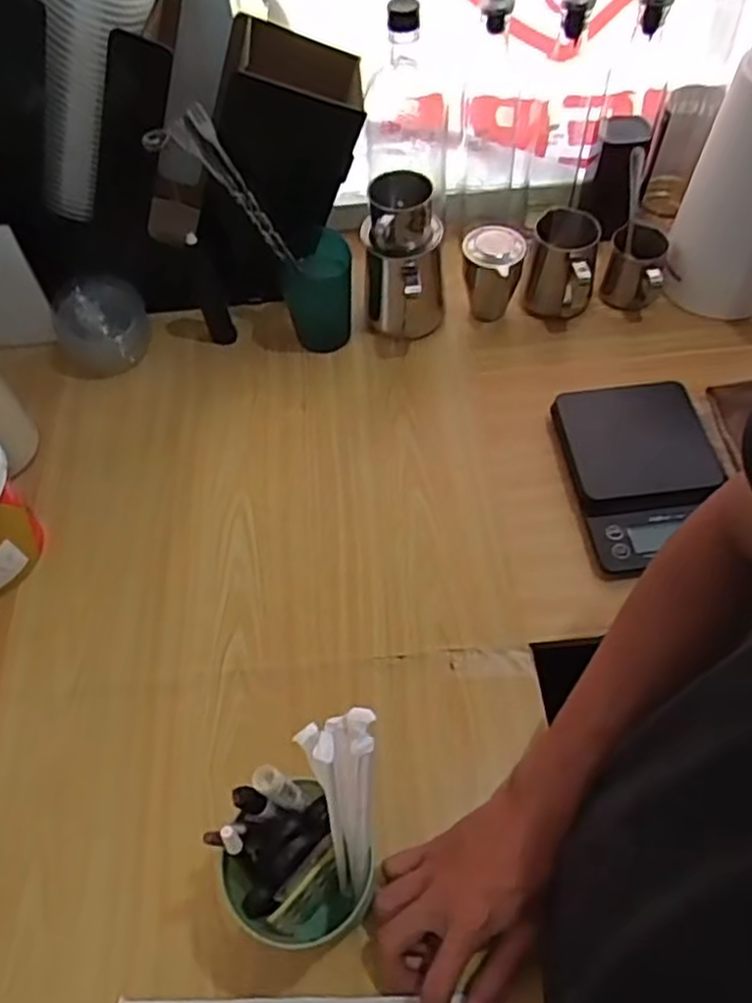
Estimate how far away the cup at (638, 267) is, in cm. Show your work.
Endpoints: (647, 224), (624, 313)
Physical size ≈ 9.8 cm
Size in the image = √((647 - 624)² + (313 - 224)²) = 92 px
Focal length ≈ 740 px
Distance = focal length × physical size / size in the image = 740 × 9.8 / 92 = 78.8 cm
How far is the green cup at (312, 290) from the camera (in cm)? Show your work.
Endpoints: (323, 228), (322, 353)
Physical size ≈ 13.2 cm
Size in the image = √((323 - 322)² + (353 - 228)²) = 125 px
Distance = focal length × physical size / size in the image = 740 × 13.2 / 125 = 78.1 cm
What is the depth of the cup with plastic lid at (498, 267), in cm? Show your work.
Endpoints: (494, 224), (494, 322)
Physical size ≈ 10.3 cm
Size in the image = 322 - 224 = 98 px
Distance = focal length × physical size / size in the image = 740 × 10.3 / 98 = 77.8 cm
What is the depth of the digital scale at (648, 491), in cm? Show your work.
Endpoints: (579, 391), (638, 576)
Physical size ≈ 17.8 cm
Size in the image = √((638 - 579)² + (576 - 391)²) = 194 px
Distance = focal length × physical size / size in the image = 740 × 17.8 / 194 = 67.9 cm
